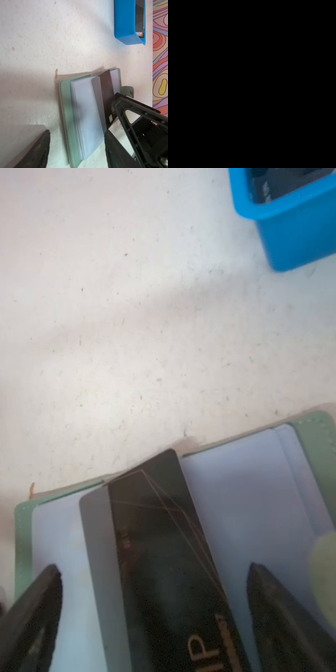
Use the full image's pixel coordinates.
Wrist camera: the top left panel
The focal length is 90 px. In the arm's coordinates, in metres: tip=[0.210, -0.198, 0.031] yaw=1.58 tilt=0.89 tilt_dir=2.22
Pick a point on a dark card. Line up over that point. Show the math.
Dark card: at (105, 90)
Going straight down, the gripper lands at: (68, 132)
Gap right in the image ≈ 0.074 m
Gap up in the image ≈ 0.041 m
Image right, in the arm's axes = (cos(yaw), sin(yaw)) = (cos(1.58), sin(1.58)) = (-0.009, 1.000)
Image up, in the arm's axes = (-sin(yaw), cos(yaw)) = (-1.000, -0.009)
Move = gap right × image right + gap up × image up = 0.074 × (-0.009, 1.000) + 0.041 × (-1.000, -0.009) = (-0.042, 0.074) m
New position = tip + move = (0.210, -0.198) + (-0.042, 0.074) = (0.168, -0.124) m
Distance to move = √((-0.042)² + 0.074²) = 0.085 m
Already lined up (within 0.02 m)? 0.085 ≥ 0.02, so no
